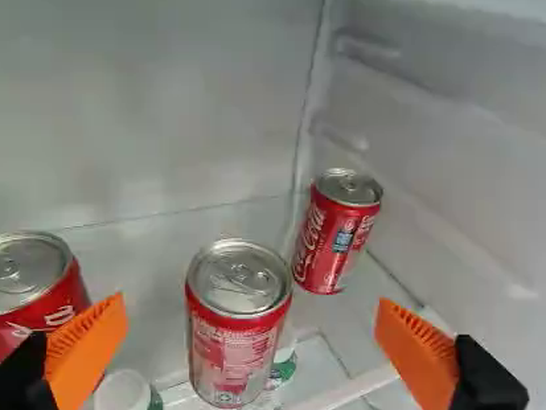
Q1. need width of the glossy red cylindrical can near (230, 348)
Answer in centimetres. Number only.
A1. 5.0

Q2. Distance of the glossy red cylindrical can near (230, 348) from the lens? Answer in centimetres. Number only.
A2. 15.7

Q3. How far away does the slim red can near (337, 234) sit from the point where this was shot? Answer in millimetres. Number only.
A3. 245

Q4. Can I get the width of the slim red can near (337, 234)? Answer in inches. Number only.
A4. 2.1

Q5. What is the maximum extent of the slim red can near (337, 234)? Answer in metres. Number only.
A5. 0.111

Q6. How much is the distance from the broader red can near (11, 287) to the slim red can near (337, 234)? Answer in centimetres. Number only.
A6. 20.5

